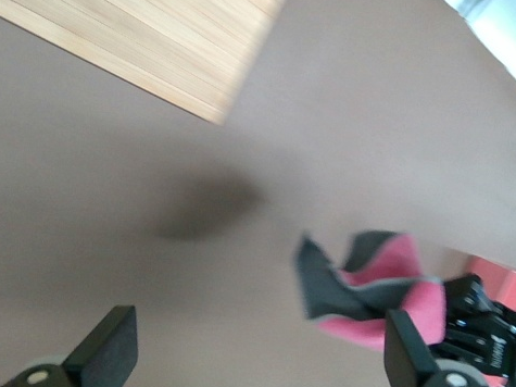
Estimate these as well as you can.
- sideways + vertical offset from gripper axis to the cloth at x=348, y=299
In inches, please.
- Right: 2.2 inches, down: 2.0 inches
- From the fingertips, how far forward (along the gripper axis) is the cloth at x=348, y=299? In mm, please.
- Approximately 160 millimeters
